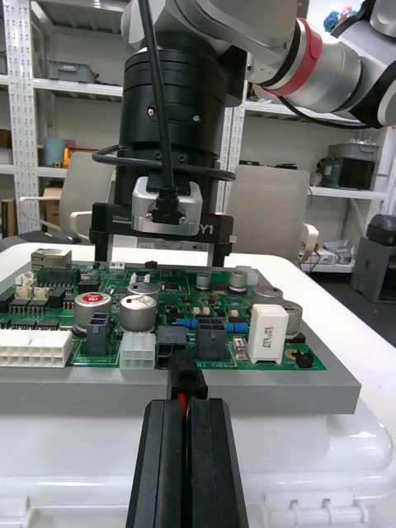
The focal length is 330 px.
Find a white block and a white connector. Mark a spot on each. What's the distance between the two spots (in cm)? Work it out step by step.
White block: at (267, 334), depth ≈ 14.4 cm
White connector: at (12, 347), depth ≈ 13.2 cm
Gap across the image ≈ 10.7 cm
Depth gap = 14.4 - 13.2 = 1.2 cm
Straight-line distance = √(gap across the image² + depth gap²) = √(10.7² + 1.2²) = 10.8 cm
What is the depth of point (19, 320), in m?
0.17
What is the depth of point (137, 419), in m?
0.14
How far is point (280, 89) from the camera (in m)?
0.32
